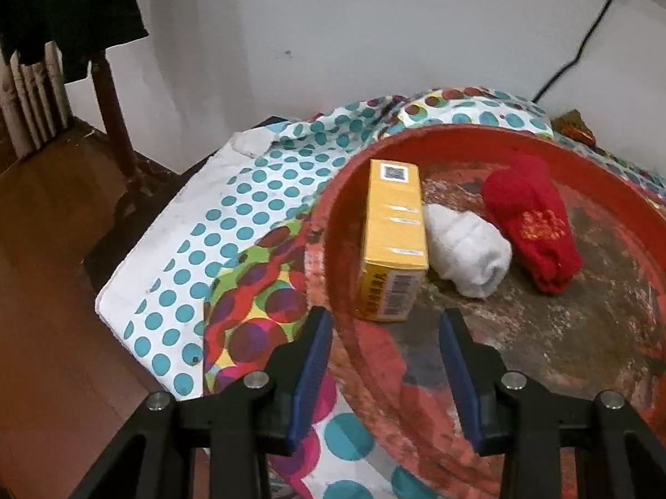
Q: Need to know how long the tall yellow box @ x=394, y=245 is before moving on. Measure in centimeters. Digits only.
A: 9.8
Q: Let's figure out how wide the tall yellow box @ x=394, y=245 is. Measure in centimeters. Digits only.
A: 3.1
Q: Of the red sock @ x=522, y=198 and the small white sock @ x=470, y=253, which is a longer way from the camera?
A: red sock
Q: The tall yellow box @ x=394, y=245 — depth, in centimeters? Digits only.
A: 16.4
